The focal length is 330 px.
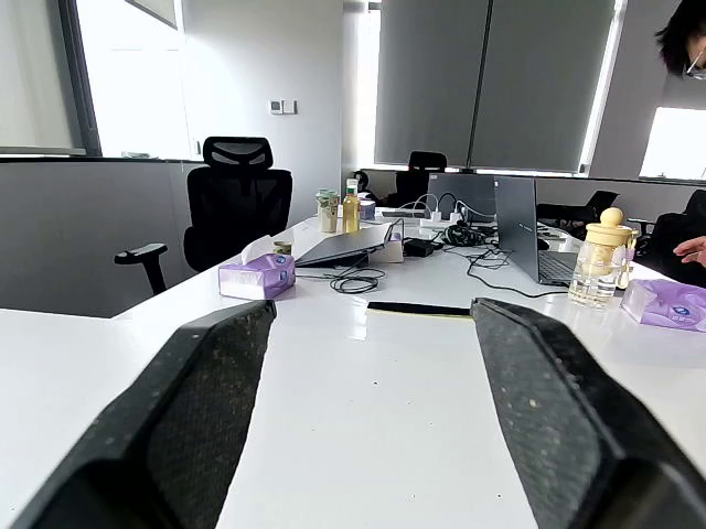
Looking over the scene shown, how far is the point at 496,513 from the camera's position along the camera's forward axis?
254 mm

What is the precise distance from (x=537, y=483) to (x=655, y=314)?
69.8cm

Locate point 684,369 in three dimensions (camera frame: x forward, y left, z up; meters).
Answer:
(0.454, -0.436, -0.114)

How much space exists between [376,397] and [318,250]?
0.580 m

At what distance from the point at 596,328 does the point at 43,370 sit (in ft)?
2.570

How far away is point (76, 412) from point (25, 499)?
100mm

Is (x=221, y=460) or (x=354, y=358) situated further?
(x=354, y=358)

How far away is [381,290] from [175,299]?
0.383 m

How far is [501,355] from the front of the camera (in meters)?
0.080

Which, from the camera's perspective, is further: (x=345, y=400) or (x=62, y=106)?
(x=62, y=106)

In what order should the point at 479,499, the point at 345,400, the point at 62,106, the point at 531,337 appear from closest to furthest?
1. the point at 531,337
2. the point at 479,499
3. the point at 345,400
4. the point at 62,106

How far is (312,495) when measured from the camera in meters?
0.260

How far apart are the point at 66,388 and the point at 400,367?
1.234 feet

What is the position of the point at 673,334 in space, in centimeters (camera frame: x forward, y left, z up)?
(55.5, -51.2, -8.0)

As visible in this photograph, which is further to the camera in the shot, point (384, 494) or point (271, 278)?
point (271, 278)

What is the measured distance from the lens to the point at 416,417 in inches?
13.66

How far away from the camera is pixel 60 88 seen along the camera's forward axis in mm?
1364

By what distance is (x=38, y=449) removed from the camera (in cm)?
28.6

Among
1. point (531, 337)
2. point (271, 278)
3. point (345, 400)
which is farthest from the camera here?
point (271, 278)

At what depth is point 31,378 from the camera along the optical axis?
0.373 metres

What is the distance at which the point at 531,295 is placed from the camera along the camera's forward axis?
0.694 meters

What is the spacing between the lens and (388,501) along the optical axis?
0.258m

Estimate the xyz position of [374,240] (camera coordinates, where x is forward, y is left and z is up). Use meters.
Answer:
(0.837, -0.023, 0.115)
